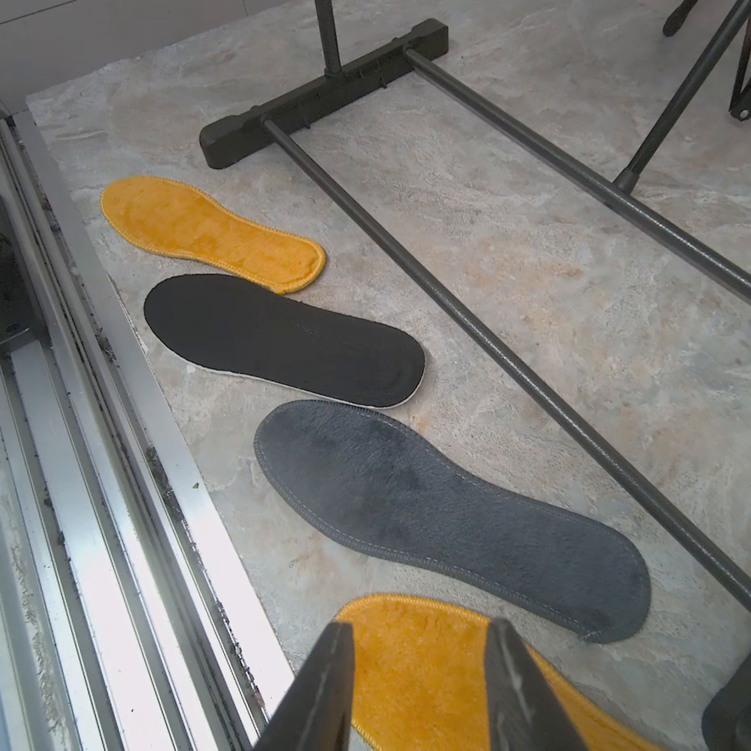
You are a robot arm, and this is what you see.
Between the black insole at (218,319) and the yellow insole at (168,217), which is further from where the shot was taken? yellow insole
